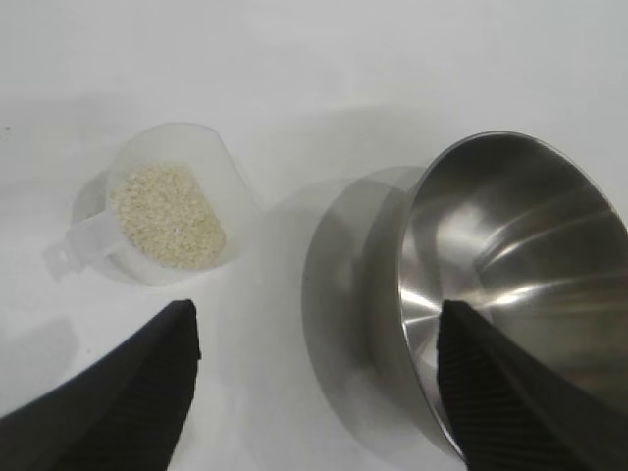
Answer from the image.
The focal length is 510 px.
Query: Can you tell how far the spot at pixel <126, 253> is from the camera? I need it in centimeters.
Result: About 22.1 cm.
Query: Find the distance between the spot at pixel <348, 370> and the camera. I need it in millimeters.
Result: The spot at pixel <348, 370> sits about 330 mm away.
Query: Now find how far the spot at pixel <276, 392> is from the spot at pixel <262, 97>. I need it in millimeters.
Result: Around 195 mm, point to point.
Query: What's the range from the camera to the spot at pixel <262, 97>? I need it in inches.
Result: I'd say 13.9 in.
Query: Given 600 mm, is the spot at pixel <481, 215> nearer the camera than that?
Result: Yes
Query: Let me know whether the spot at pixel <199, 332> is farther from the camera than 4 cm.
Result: Yes
